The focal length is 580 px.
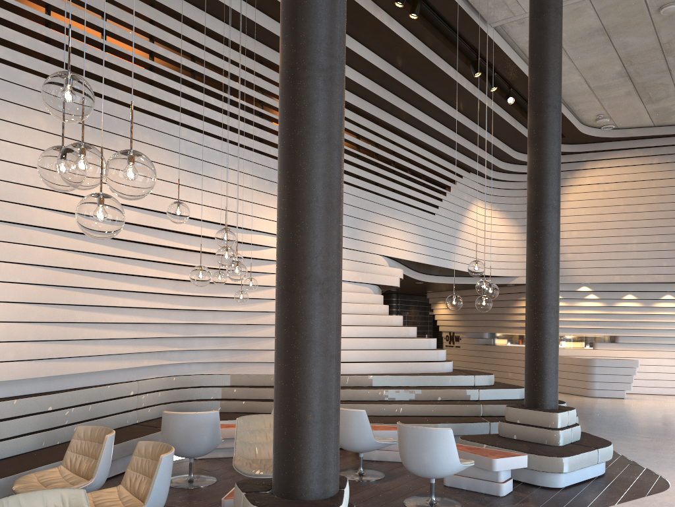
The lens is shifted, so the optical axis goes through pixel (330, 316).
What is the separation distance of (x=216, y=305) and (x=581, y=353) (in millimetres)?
10608

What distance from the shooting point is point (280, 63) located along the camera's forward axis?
3.25 metres

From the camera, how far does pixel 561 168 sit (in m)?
14.0

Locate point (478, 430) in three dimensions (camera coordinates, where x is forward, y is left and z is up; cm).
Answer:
(773, -197, -151)

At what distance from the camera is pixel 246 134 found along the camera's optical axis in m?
7.74

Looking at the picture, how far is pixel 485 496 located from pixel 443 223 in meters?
7.74

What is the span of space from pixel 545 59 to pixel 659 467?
196 inches

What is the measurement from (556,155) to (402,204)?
444cm

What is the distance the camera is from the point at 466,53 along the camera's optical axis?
9469 mm

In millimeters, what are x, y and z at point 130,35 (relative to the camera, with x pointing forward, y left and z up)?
(6307, 2177, 3040)

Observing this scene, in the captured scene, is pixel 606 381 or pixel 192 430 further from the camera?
pixel 606 381

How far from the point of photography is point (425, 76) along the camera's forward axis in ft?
31.6

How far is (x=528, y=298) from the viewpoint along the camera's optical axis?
6796 mm

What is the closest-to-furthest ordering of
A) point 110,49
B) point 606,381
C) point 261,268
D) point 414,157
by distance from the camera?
1. point 110,49
2. point 261,268
3. point 414,157
4. point 606,381

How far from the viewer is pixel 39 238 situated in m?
5.50

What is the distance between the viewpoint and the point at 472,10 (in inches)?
320

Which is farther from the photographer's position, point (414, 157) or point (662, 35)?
point (414, 157)

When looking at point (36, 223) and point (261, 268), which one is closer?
point (36, 223)

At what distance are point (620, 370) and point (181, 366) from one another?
1049 cm

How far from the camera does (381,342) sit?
891cm

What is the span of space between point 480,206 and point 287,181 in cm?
1163

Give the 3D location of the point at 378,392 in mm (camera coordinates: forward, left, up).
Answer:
(8270, -673, -1080)

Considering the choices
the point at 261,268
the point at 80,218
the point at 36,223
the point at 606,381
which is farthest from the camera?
the point at 606,381
